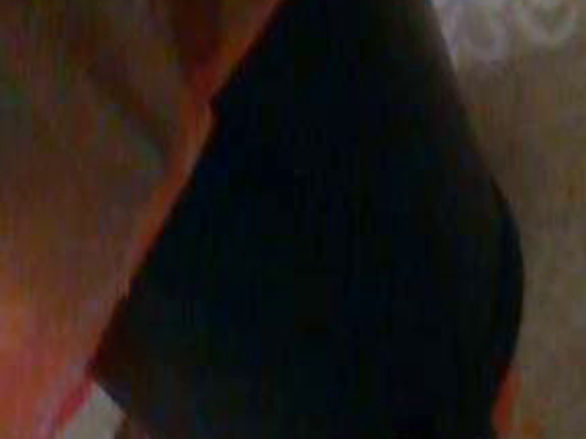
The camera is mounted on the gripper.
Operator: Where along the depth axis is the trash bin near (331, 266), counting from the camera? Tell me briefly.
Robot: The trash bin near (331, 266) lies at roughly 26.4 cm from the camera.
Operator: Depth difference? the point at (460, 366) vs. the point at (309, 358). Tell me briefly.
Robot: The difference in camera distance, the point at (460, 366) minus the point at (309, 358), is 4.2 cm.
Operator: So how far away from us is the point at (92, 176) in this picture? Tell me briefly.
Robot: From where the picture was taken, the point at (92, 176) is about 19.7 cm away.
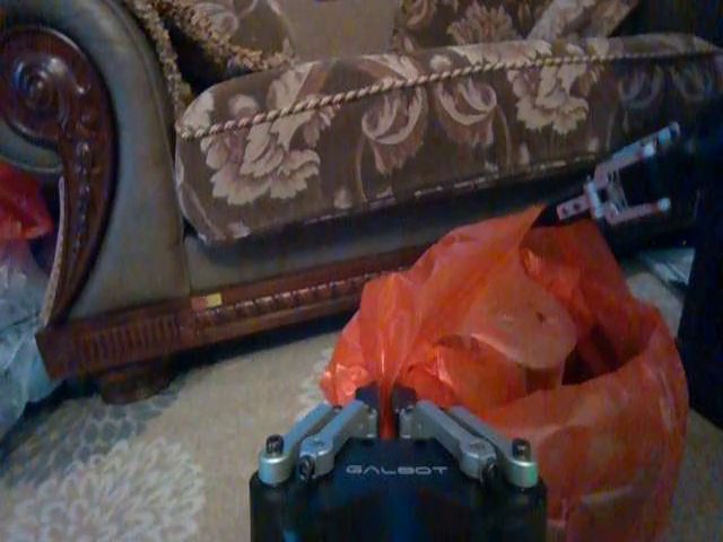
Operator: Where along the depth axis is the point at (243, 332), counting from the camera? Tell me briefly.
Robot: The point at (243, 332) lies at roughly 78.3 cm from the camera.
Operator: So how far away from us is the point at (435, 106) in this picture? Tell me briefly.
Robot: From where the picture was taken, the point at (435, 106) is about 71.6 cm away.
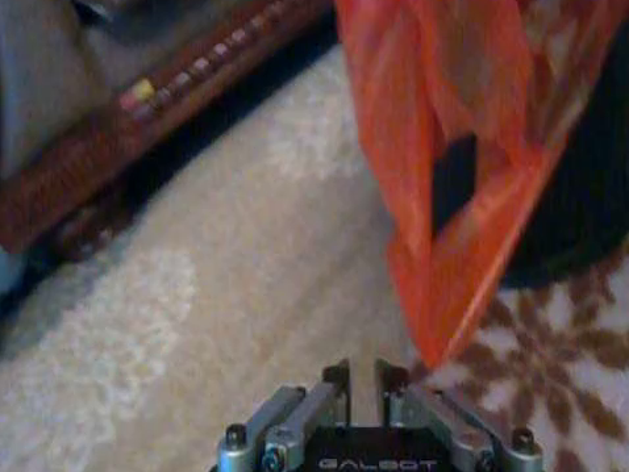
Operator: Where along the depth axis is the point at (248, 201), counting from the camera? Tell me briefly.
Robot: The point at (248, 201) lies at roughly 68.7 cm from the camera.
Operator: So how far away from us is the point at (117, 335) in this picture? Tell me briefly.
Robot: From where the picture was taken, the point at (117, 335) is about 62.2 cm away.
